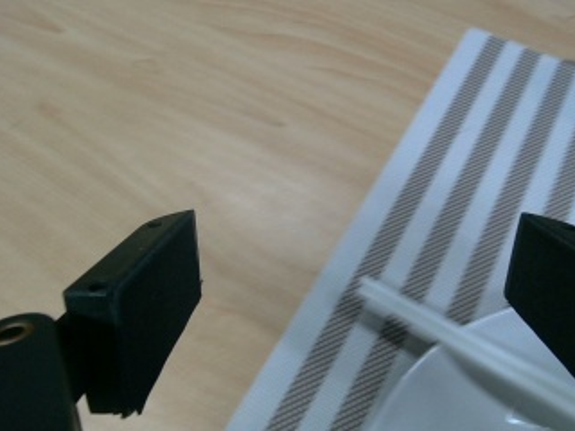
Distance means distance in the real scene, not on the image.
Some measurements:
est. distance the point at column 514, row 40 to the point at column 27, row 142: 0.308 m.
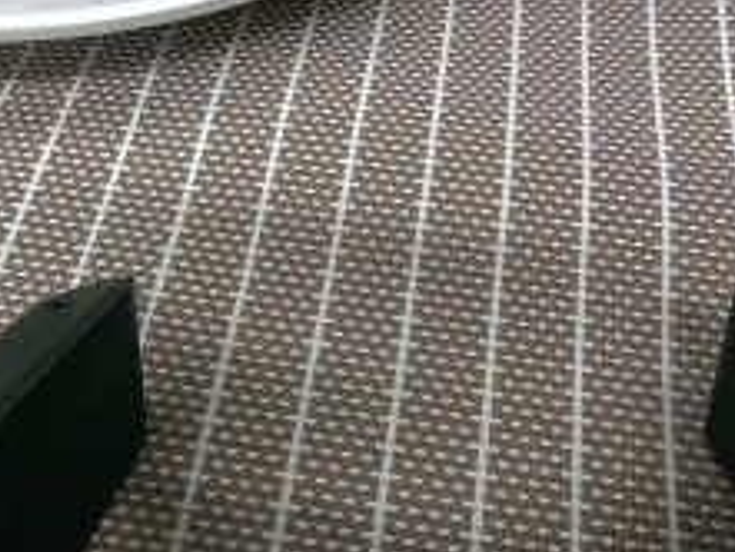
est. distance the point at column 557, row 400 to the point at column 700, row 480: 0.021 m.
